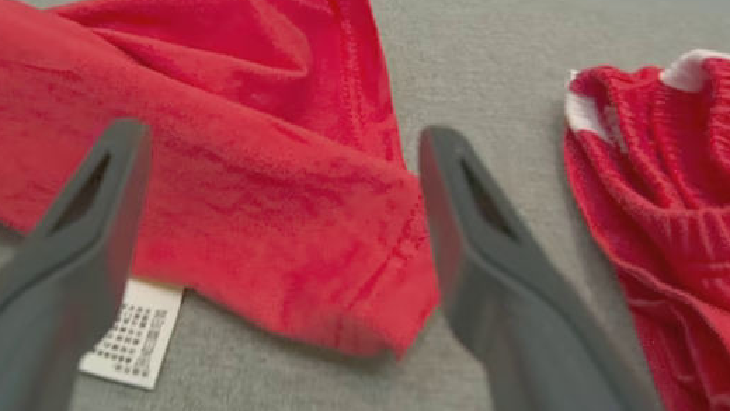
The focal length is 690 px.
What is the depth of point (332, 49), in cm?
23.6
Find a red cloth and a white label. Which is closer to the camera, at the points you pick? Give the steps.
Red cloth: pixel (222, 48), depth ≈ 21.9 cm
White label: pixel (122, 361), depth ≈ 16.6 cm
Depths: 16.6 < 21.9
Closer: white label
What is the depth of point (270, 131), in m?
0.180
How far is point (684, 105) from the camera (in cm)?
22.0
